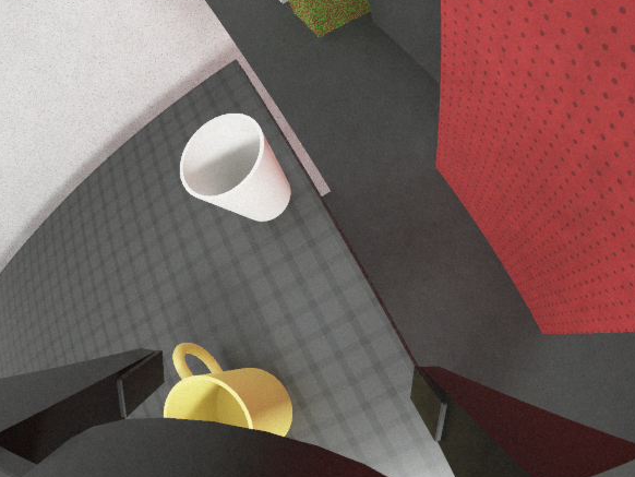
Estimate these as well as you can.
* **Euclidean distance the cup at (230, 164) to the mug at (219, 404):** 23.4 cm
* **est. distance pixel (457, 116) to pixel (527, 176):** 23.2 cm
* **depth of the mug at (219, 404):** 30.9 cm
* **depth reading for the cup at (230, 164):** 33.0 cm
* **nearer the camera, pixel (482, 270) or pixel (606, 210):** Pixel (606, 210)
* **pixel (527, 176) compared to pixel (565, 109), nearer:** Pixel (565, 109)
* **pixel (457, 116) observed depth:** 73.4 cm
